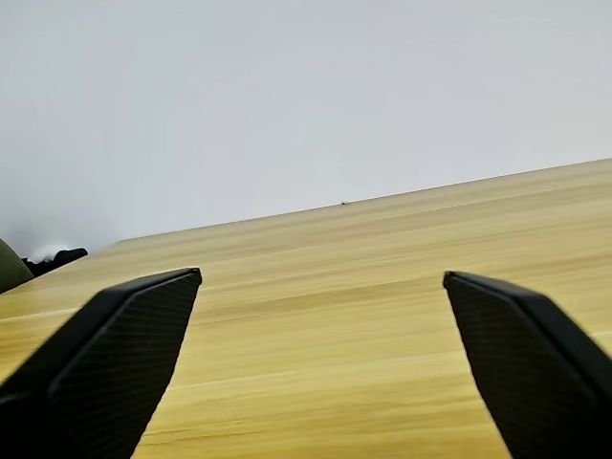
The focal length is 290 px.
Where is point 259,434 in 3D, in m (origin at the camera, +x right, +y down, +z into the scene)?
(-0.031, 0.116, 0.180)

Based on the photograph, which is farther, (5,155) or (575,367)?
(5,155)

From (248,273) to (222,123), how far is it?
1.595 ft

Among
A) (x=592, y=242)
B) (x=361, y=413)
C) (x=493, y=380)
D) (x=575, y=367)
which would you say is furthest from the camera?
(x=592, y=242)

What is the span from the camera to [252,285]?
38.5 cm

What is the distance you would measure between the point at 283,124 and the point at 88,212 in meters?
0.616

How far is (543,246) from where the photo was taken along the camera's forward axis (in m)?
0.358

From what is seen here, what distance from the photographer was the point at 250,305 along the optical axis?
335 millimetres

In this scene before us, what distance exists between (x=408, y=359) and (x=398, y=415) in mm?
50

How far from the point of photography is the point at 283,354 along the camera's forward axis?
0.246 metres

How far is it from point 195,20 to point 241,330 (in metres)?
0.729

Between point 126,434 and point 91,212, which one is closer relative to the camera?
point 126,434

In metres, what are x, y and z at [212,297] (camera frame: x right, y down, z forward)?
(-0.124, 0.063, 0.369)

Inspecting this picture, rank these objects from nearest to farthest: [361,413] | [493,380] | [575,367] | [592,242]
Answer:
1. [575,367]
2. [493,380]
3. [361,413]
4. [592,242]

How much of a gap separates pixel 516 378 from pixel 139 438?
3.46 inches

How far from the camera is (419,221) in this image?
1.722ft

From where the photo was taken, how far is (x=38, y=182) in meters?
0.803

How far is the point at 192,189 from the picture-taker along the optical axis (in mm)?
793

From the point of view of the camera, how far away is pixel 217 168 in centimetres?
77.0

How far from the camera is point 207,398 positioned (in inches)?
8.46

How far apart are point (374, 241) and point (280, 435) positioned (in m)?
0.338

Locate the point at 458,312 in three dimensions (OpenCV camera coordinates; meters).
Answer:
(0.046, 0.020, 0.090)

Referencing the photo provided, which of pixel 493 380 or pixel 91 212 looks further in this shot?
pixel 91 212
